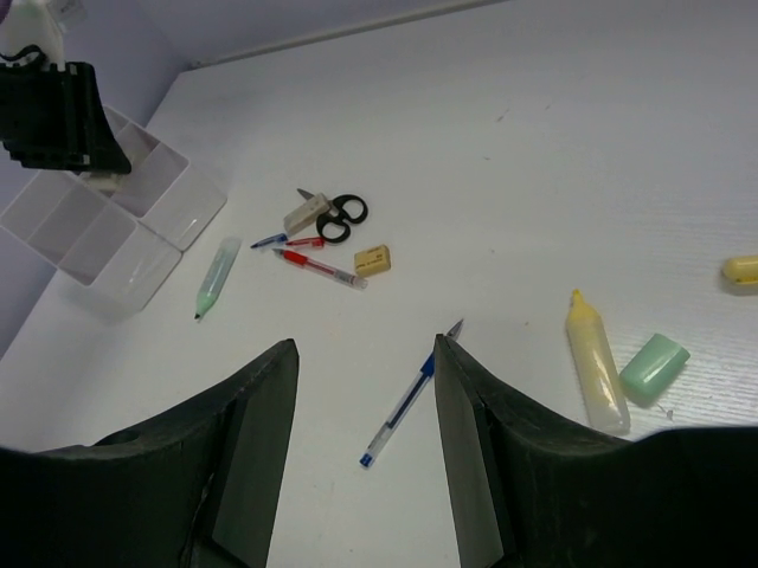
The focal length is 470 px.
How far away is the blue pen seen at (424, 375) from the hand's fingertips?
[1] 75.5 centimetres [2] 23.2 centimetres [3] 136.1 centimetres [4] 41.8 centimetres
[2] 23.2 centimetres
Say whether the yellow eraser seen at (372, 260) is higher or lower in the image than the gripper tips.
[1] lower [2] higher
[2] higher
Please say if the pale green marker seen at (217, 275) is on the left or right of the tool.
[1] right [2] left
[2] left
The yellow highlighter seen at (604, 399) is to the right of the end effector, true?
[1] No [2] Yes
[2] Yes
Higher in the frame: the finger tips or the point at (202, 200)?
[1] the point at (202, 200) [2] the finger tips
[1] the point at (202, 200)
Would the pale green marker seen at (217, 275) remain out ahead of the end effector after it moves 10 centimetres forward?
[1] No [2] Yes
[2] Yes
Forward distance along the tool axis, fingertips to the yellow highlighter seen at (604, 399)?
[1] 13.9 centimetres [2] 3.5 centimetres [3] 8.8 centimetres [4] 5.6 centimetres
[4] 5.6 centimetres
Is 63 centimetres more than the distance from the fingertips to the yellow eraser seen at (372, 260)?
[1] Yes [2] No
[1] Yes
